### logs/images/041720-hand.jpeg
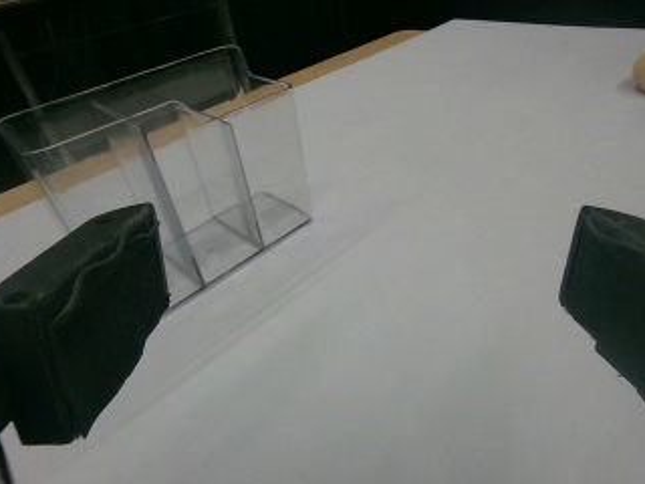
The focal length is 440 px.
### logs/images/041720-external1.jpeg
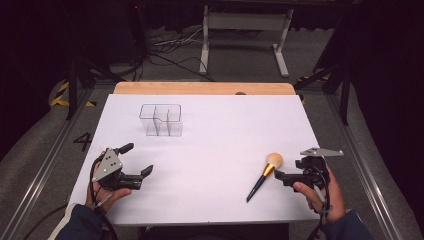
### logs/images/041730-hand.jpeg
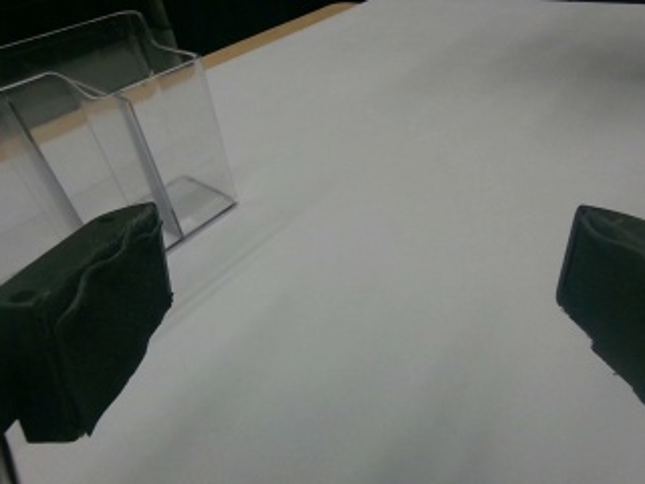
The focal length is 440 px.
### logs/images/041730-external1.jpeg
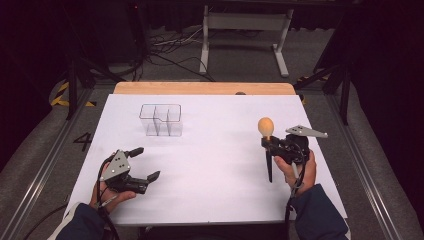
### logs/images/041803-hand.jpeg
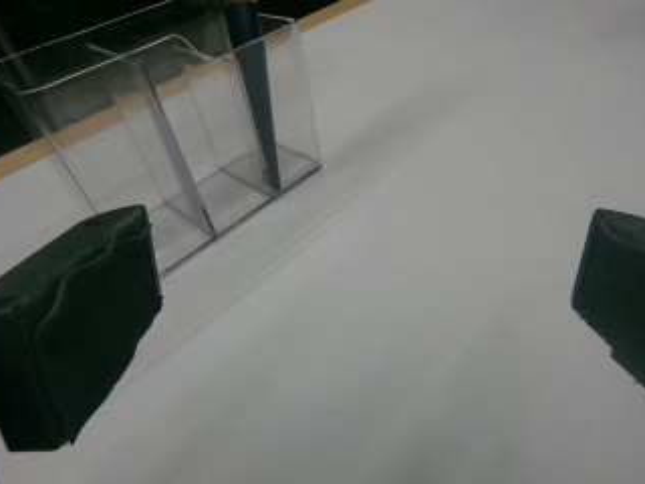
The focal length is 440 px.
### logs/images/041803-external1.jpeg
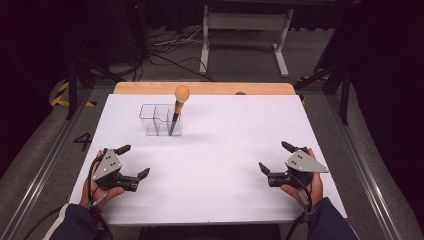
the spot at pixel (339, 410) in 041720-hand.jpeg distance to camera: 17.4 centimeters.
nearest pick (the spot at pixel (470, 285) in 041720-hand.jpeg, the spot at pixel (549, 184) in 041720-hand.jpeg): The spot at pixel (470, 285) in 041720-hand.jpeg.
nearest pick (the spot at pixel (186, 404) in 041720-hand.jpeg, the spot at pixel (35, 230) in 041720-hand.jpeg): The spot at pixel (186, 404) in 041720-hand.jpeg.
